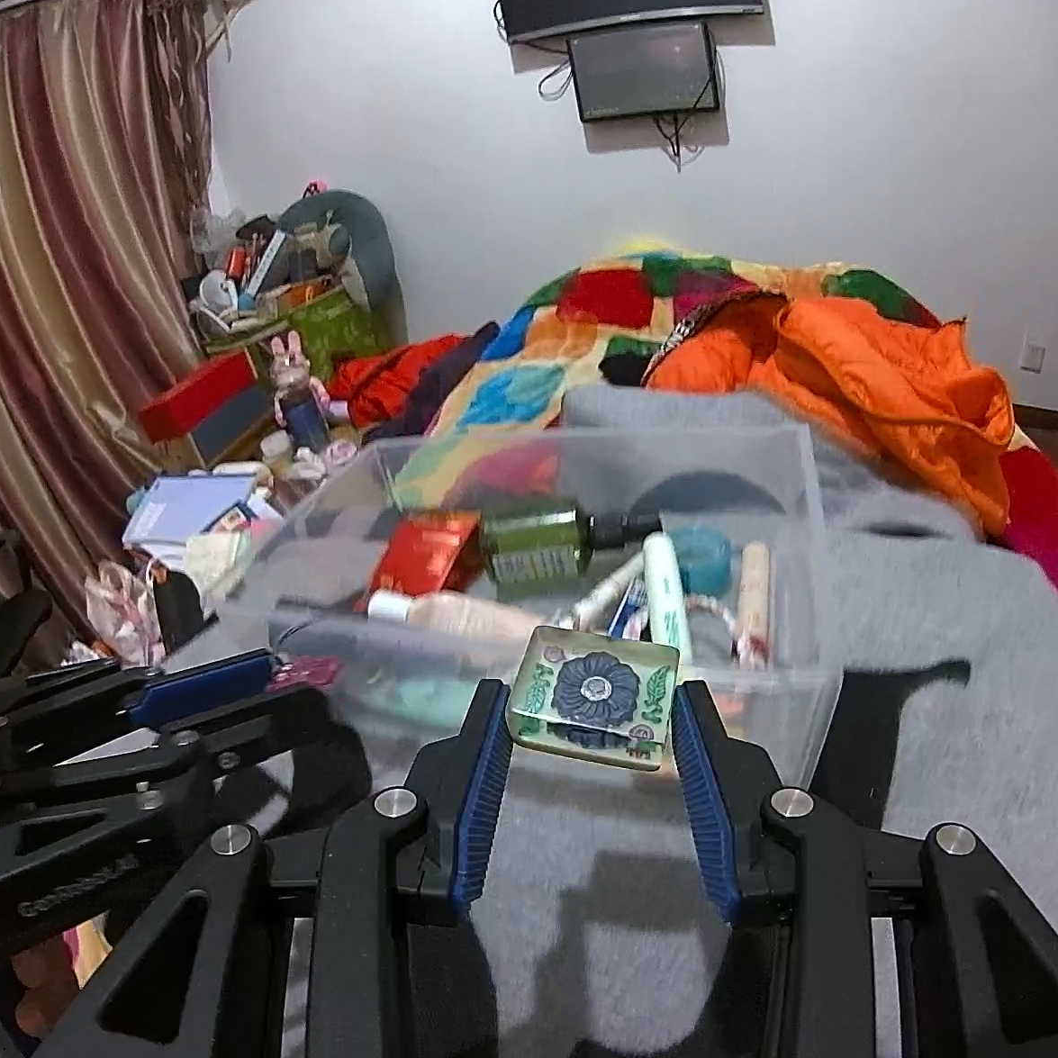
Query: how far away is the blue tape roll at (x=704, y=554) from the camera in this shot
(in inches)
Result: 10.6in
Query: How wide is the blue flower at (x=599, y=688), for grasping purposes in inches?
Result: 0.7in
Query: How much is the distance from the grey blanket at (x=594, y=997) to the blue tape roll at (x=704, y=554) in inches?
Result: 7.9in
